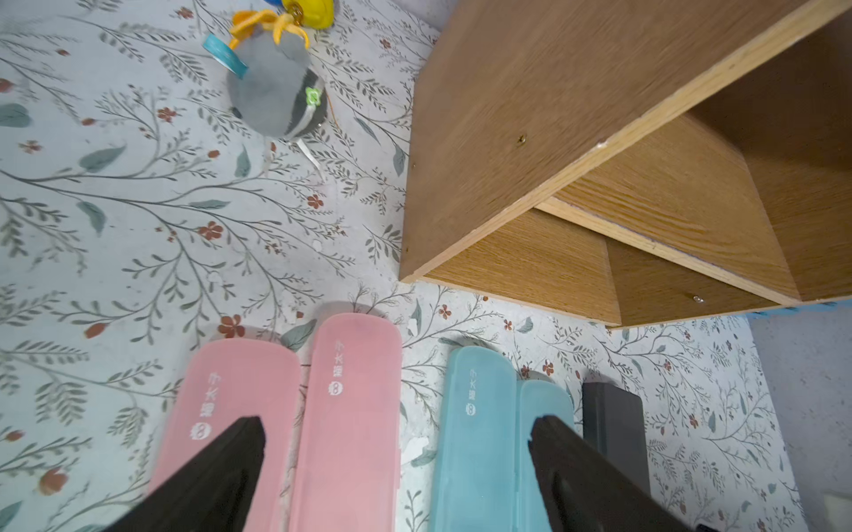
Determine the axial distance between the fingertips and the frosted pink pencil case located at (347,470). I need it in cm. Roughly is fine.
7 centimeters

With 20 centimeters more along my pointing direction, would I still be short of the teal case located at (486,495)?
nope

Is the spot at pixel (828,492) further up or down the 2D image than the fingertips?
down

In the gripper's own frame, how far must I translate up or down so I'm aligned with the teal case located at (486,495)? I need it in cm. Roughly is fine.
down by 20 centimeters

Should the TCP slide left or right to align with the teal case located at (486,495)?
right

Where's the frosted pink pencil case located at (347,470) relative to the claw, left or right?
left

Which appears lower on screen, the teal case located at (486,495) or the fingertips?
the teal case located at (486,495)

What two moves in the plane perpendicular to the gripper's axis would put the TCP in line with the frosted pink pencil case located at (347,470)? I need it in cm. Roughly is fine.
left by 4 centimeters; down by 13 centimeters

